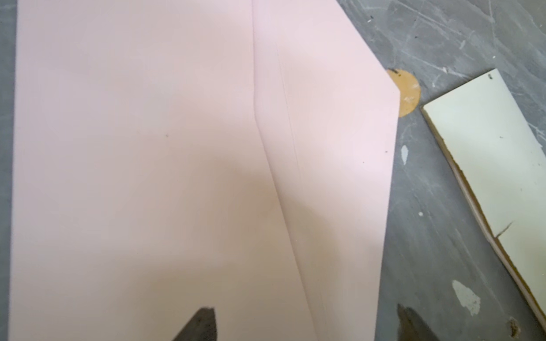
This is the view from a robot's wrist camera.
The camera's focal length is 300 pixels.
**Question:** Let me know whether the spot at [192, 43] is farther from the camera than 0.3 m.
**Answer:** No.

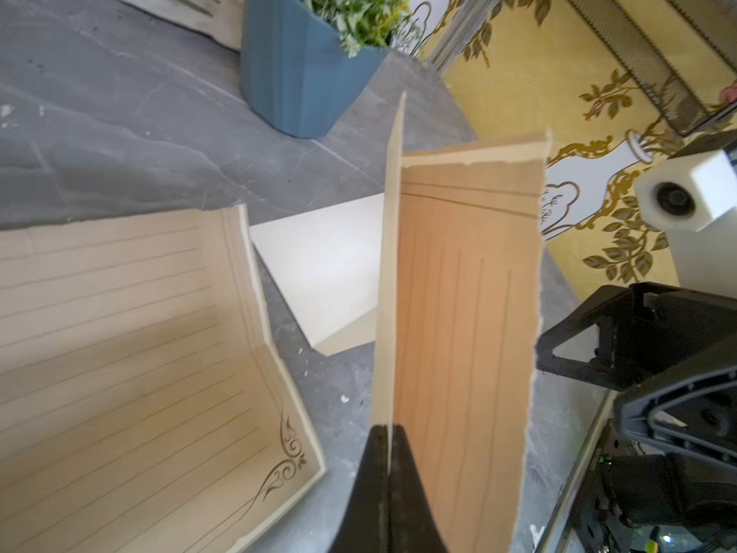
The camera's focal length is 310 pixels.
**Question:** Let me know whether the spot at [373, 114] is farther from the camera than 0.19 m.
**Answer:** Yes.

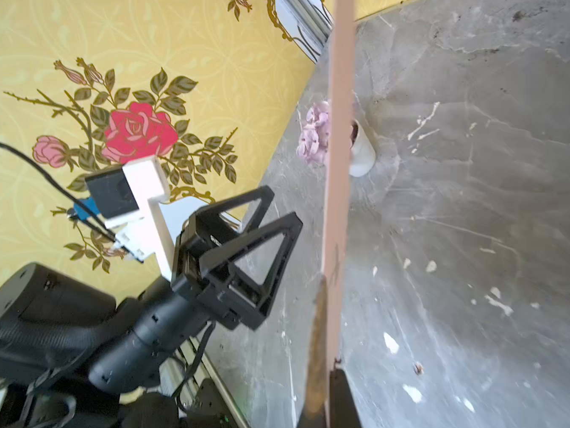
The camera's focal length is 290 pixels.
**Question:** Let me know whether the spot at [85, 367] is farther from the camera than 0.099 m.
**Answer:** Yes.

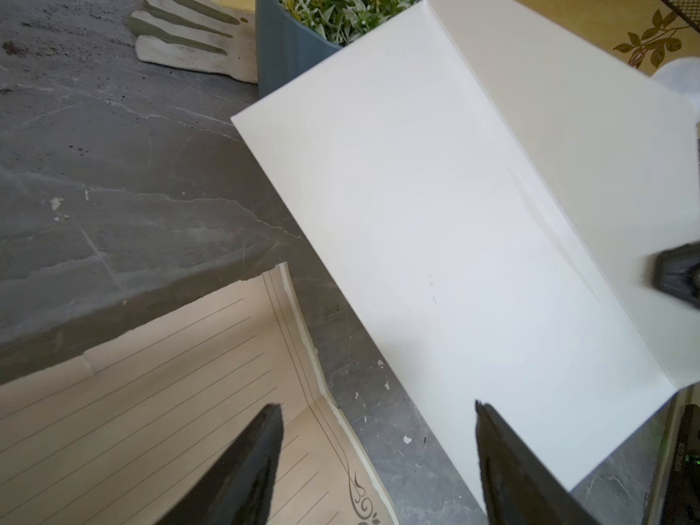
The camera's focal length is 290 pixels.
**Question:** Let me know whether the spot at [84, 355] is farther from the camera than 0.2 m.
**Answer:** No.

